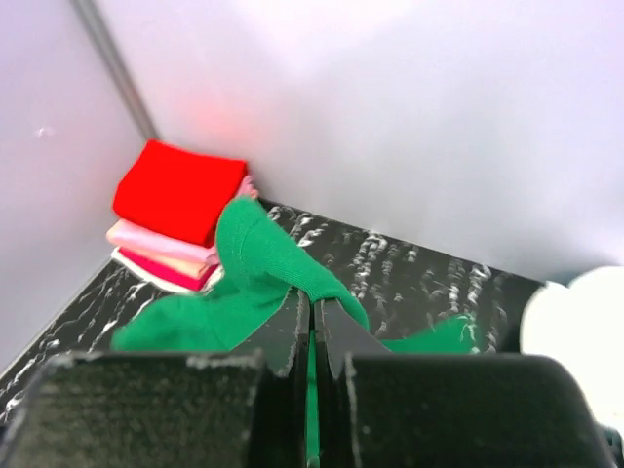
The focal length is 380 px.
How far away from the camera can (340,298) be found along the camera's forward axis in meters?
0.122

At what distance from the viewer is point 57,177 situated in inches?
27.93

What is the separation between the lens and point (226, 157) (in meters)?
0.840

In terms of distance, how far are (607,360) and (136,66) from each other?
0.942m

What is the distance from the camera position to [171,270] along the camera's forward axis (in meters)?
0.739

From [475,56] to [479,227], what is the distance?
0.311 meters

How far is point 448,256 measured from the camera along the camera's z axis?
75.9 cm

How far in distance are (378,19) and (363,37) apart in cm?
3.2

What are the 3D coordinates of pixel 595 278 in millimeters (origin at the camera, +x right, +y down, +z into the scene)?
(446, 64, 603)

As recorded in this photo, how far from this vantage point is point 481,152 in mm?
565

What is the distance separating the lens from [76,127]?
28.13 inches

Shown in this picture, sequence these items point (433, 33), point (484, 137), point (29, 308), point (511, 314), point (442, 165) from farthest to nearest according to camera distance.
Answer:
point (29, 308), point (511, 314), point (442, 165), point (484, 137), point (433, 33)

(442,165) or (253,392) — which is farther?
(442,165)

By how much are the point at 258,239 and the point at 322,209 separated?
67.4cm

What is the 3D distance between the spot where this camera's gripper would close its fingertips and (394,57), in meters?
0.461

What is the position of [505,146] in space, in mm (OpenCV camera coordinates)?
(271, -131, 542)

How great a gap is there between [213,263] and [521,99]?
56.0 centimetres

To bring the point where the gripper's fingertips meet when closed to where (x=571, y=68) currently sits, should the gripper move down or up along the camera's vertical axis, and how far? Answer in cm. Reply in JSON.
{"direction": "up", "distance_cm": 21.4}

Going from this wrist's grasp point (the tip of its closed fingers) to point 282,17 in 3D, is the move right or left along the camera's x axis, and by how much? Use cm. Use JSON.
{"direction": "left", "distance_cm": 4.6}

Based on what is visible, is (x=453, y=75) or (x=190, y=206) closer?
(x=453, y=75)

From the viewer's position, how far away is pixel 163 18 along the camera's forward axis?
62.3 centimetres

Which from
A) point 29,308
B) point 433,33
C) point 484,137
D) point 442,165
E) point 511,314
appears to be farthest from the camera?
point 29,308

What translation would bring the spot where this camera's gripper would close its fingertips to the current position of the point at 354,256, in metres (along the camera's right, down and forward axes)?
(0.080, 0.019, 0.629)

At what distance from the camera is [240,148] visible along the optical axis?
0.797 meters

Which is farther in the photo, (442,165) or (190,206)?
(190,206)

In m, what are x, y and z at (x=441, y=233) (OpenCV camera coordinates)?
(0.240, -0.009, 0.733)

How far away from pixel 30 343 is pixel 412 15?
851 millimetres
